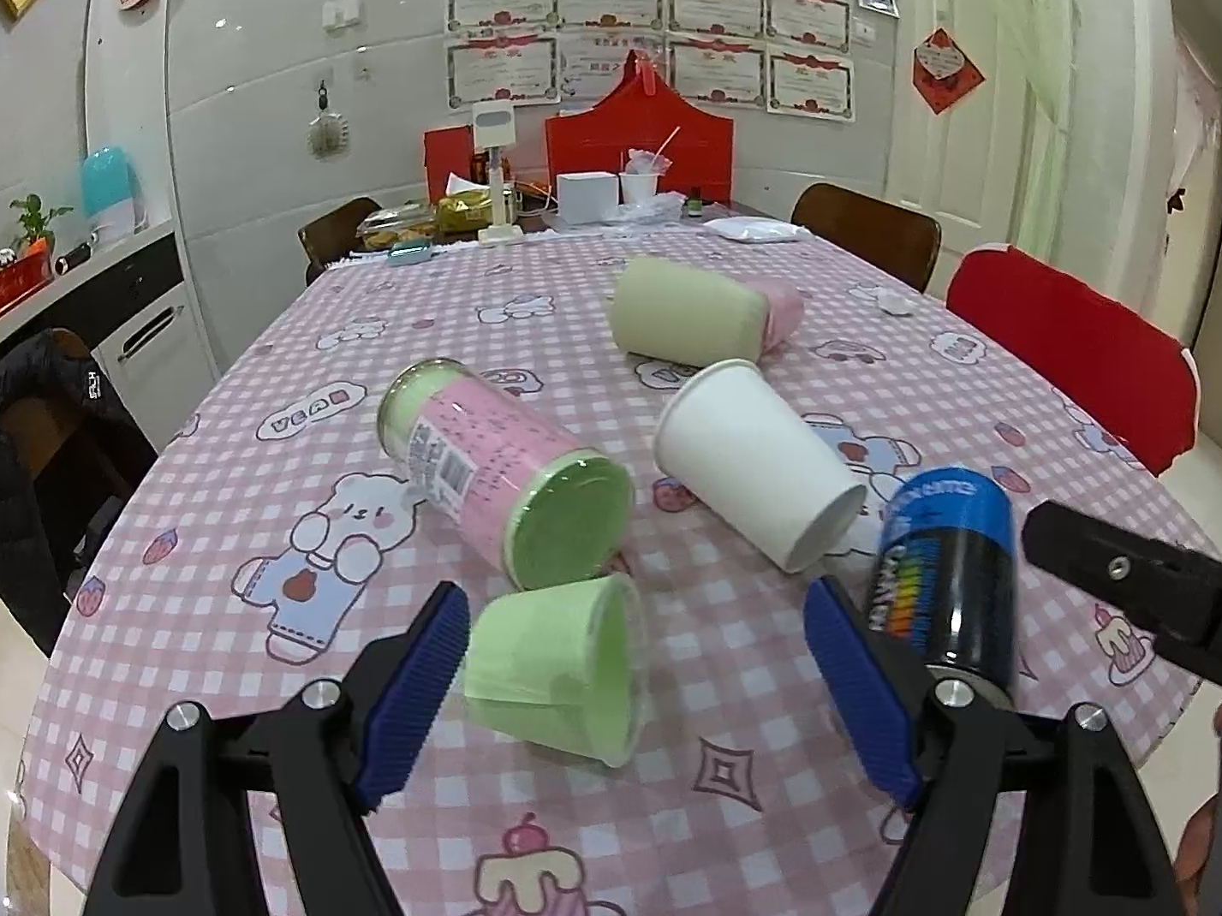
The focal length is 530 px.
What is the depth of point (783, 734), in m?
0.168
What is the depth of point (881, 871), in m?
0.118
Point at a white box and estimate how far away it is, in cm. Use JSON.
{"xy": [588, 197], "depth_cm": 85.9}
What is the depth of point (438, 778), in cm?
15.0
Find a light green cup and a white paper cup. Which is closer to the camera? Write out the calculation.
Light green cup: at (555, 661), depth ≈ 13.5 cm
White paper cup: at (726, 437), depth ≈ 23.2 cm
Depths: 13.5 < 23.2
Closer: light green cup
